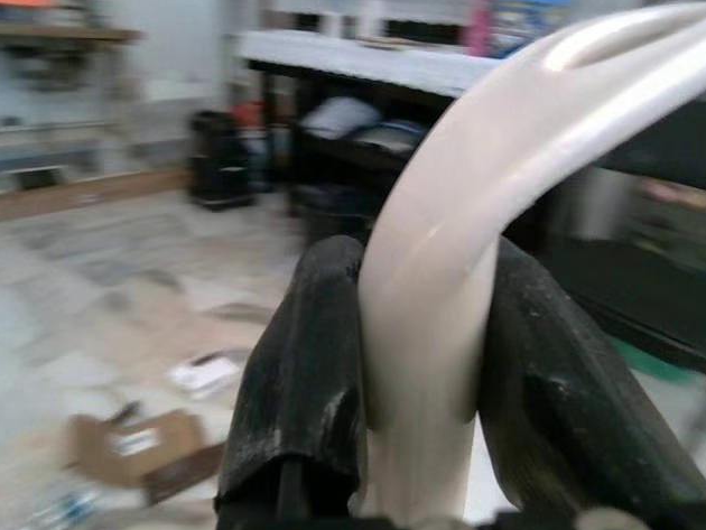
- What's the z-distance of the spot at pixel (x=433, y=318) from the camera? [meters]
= 0.064
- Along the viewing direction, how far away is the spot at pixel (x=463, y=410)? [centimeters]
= 7.4
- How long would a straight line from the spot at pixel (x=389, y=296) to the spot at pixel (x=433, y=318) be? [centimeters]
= 0.7
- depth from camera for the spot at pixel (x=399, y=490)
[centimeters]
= 8.1
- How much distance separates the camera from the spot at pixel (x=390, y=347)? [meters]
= 0.066
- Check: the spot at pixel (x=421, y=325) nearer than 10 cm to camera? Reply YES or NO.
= YES.
